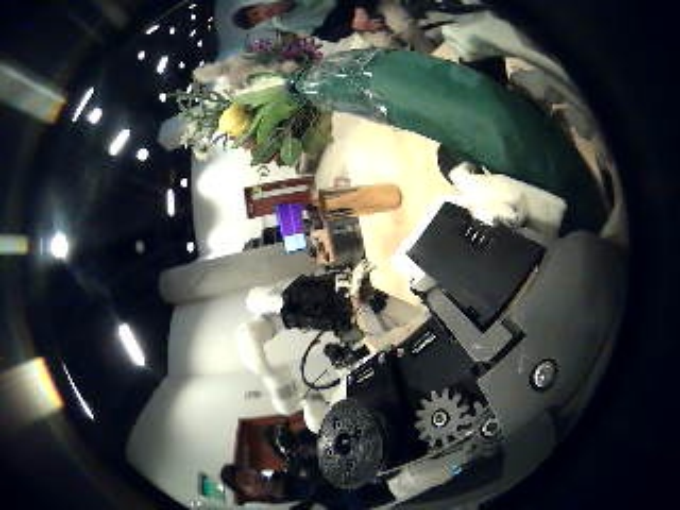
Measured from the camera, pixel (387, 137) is 0.508 meters away.
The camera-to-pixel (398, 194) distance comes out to 0.516 meters.
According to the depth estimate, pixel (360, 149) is 0.708 meters from the camera.
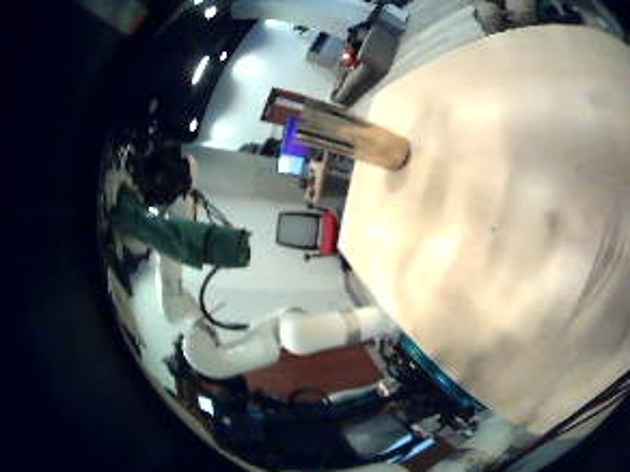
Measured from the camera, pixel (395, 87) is 0.389 meters away.
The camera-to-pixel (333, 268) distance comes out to 2.651 meters.
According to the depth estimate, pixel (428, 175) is 0.266 meters from the camera.
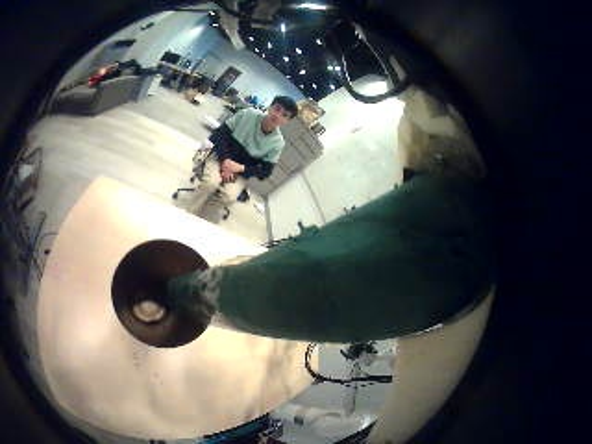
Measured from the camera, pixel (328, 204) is 1.448 meters away.
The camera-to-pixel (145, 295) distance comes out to 0.246 meters.
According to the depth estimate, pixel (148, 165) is 1.192 meters from the camera.
